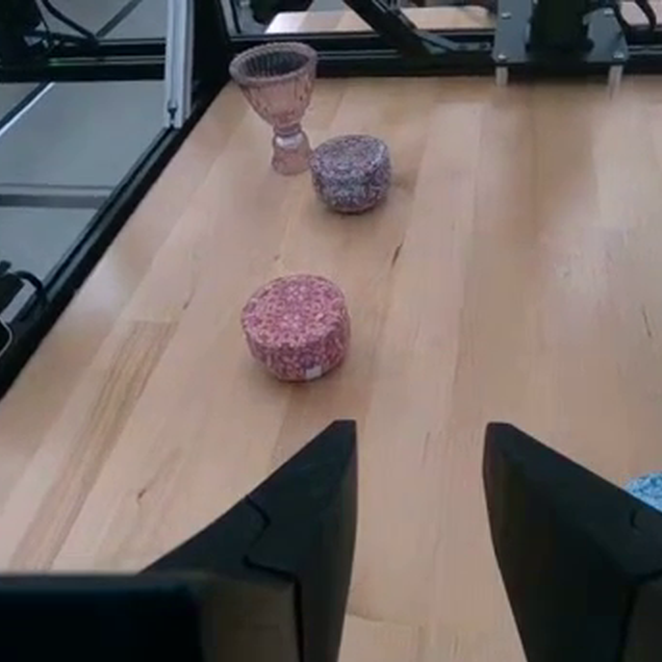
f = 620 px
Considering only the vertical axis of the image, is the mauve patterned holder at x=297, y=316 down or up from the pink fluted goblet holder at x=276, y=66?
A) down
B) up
A
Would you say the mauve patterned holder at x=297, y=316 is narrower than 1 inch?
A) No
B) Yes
A
